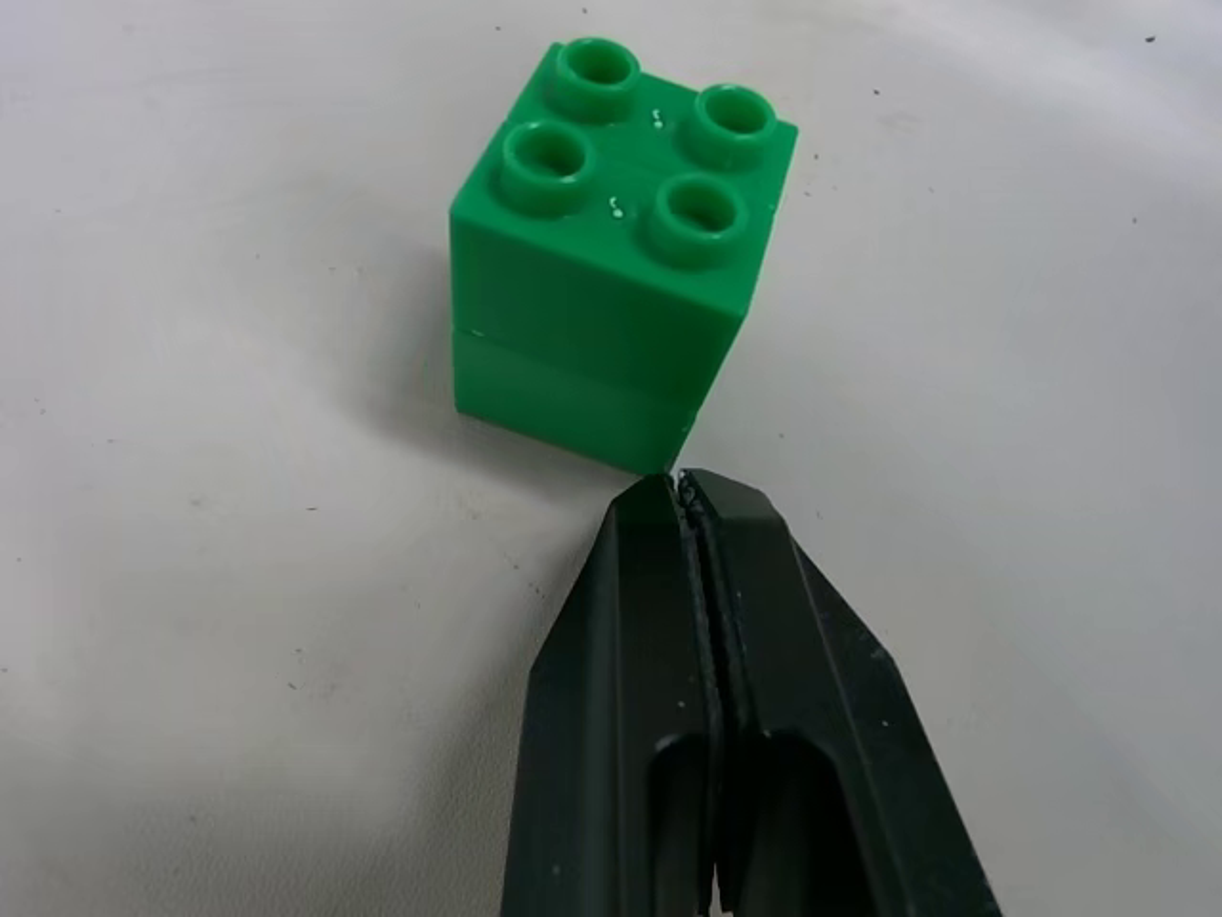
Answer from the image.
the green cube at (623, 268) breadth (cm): 3.3
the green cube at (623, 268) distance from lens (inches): 3.1
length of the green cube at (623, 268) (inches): 1.9
